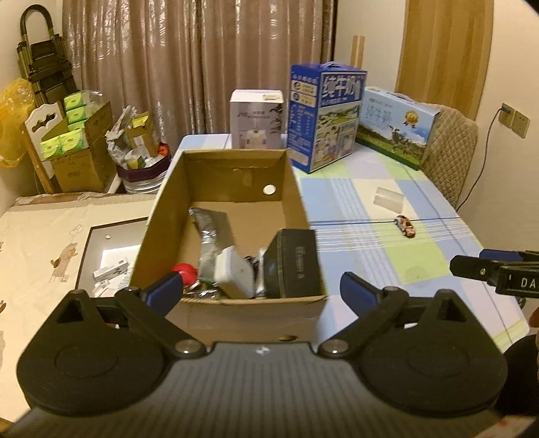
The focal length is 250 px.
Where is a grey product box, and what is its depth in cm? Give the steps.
Location: (255, 110)
Endpoints: (230, 120), (282, 118)
Span in the image = sqrt((282 - 230)^2 + (120 - 118)^2) = 52 px
Real span ≈ 13.3 cm
Distance from the camera = focal length * real span / span in the image = 250 * 13.3 / 52 = 63.9 cm
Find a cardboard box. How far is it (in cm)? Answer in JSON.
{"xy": [326, 93], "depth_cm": 53.2}
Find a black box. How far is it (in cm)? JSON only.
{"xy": [290, 257], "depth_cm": 26.6}
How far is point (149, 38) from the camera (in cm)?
120.8
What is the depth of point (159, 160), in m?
1.154
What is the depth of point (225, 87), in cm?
150.7
